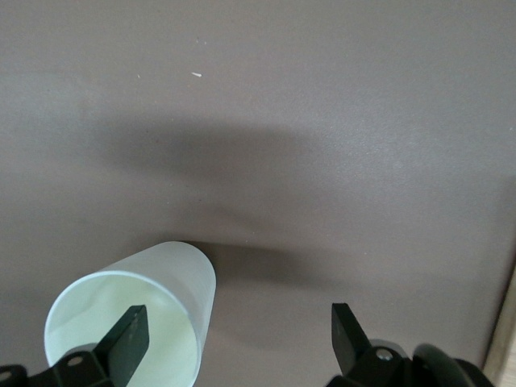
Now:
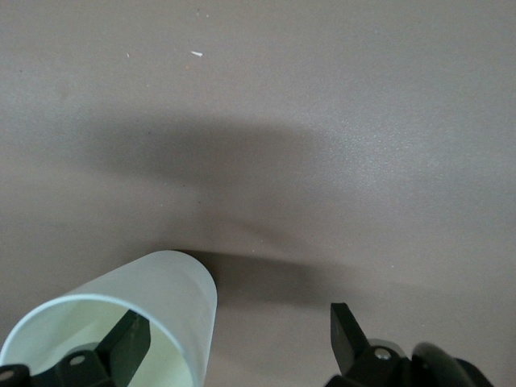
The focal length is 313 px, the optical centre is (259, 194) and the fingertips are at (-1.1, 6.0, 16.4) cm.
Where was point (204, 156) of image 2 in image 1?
[204, 160]
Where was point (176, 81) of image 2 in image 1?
[179, 97]
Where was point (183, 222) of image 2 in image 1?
[186, 217]
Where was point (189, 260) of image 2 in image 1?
[191, 251]
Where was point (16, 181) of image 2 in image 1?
[44, 183]
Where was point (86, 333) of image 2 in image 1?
[112, 302]
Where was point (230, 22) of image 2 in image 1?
[224, 48]
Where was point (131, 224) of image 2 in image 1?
[141, 219]
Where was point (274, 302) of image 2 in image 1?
[266, 284]
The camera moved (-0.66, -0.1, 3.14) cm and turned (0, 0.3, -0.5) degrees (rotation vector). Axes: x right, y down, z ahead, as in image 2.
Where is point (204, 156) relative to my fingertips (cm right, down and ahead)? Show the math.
Match in image 1: (204, 160)
Lens distortion: small
Corrected for the turn = (204, 160) rotated by (0, -0.3, 0.5) degrees = (203, 159)
Disparity in y = 159 - 156 = 3 px, too small to triangulate
Depth by eye: about 17.7 cm
Right of the camera = (x - centre x) * depth / focal length = (204 - 259) * 17.7 / 313 = -3.1 cm
Down from the camera = (y - centre y) * depth / focal length = (156 - 194) * 17.7 / 313 = -2.1 cm
Offset = (right, down, depth) - fingertips = (-3.1, -2.1, 17.7) - (-1.1, 6.0, 16.4) = (-2.0, -8.1, 1.3) cm
Between the fingers? no
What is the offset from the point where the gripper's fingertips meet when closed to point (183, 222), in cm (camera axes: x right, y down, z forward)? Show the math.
Match in image 1: (186, 217)
Lens distortion: small
Corrected for the turn = (186, 217) rotated by (0, -0.3, 0.5) degrees = (184, 216)
Disparity in y = 216 - 222 = -6 px, too small to triangulate
Depth by eye: about 18.4 cm
Right of the camera = (x - centre x) * depth / focal length = (183 - 259) * 18.4 / 313 = -4.5 cm
Down from the camera = (y - centre y) * depth / focal length = (222 - 194) * 18.4 / 313 = 1.6 cm
Offset = (right, down, depth) - fingertips = (-4.5, 1.6, 18.4) - (-1.1, 6.0, 16.4) = (-3.4, -4.4, 2.0) cm
Between the fingers? no
